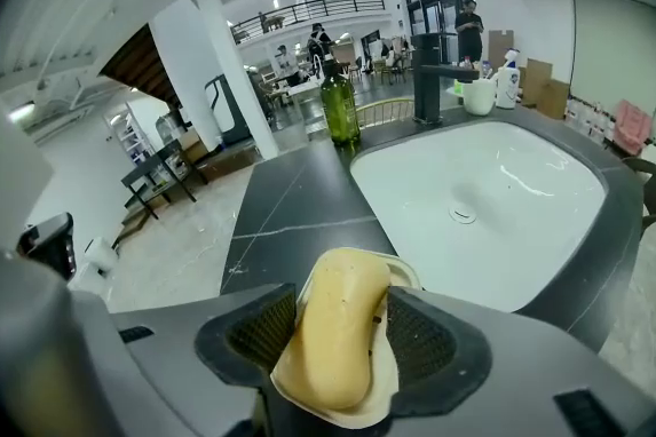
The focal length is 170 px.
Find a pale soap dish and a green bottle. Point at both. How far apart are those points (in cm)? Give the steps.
Pale soap dish: at (398, 272), depth ~ 11.0 cm
Green bottle: at (339, 105), depth ~ 28.0 cm
Offset across the image ~ 21.9 cm
Depth offset = 28.0 - 11.0 = 17.0 cm
Total distance = sqrt(offset across the image**2 + depth offset**2) = sqrt(21.9**2 + 17.0**2) = 27.7 cm
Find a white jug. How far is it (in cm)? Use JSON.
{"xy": [480, 96], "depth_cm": 29.3}
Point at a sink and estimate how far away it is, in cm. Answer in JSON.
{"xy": [484, 191], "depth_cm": 17.1}
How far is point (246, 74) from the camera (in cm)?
174.4
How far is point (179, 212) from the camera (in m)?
1.942
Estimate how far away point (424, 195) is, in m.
0.193
